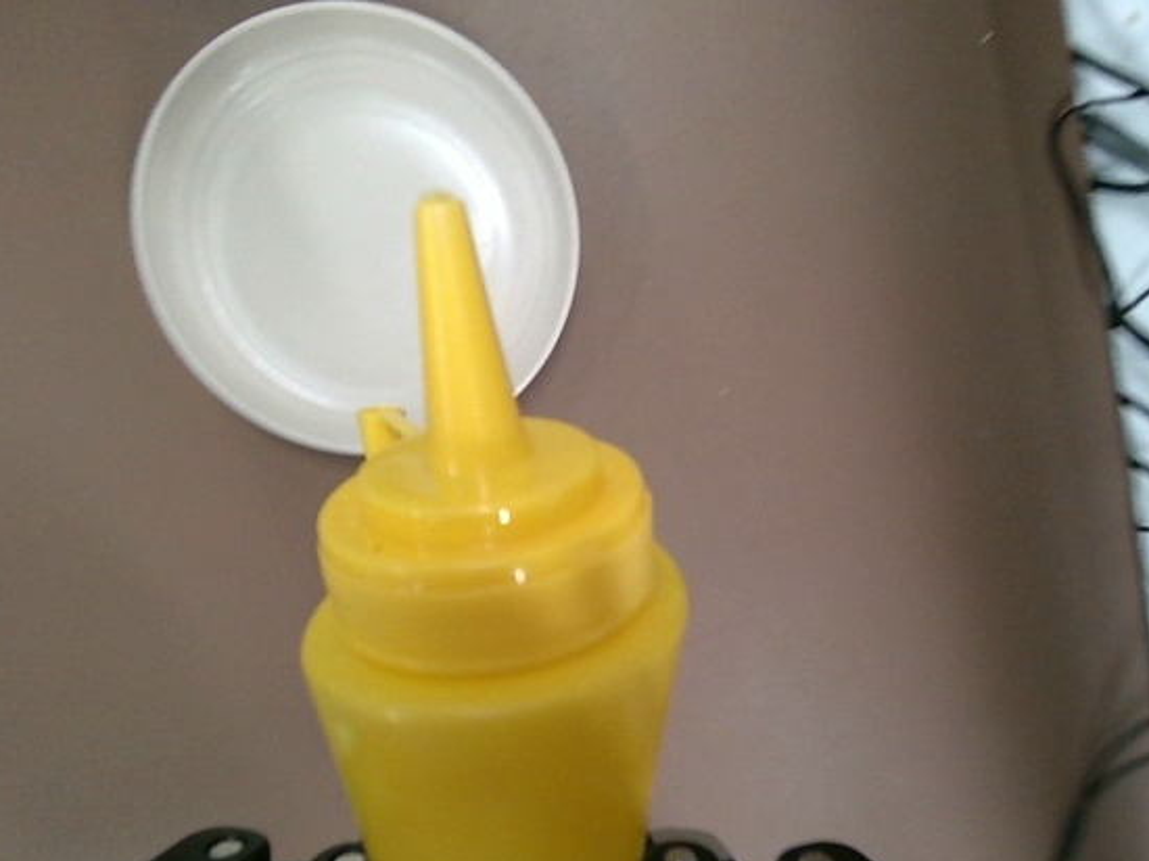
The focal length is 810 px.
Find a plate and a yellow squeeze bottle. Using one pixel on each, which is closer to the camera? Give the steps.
Plate: at (295, 145), depth ≈ 37.6 cm
Yellow squeeze bottle: at (496, 636), depth ≈ 8.4 cm
Depths: 8.4 < 37.6
Closer to the camera: yellow squeeze bottle
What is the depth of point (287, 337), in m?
0.40
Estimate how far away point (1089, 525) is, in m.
0.49
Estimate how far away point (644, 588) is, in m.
0.22
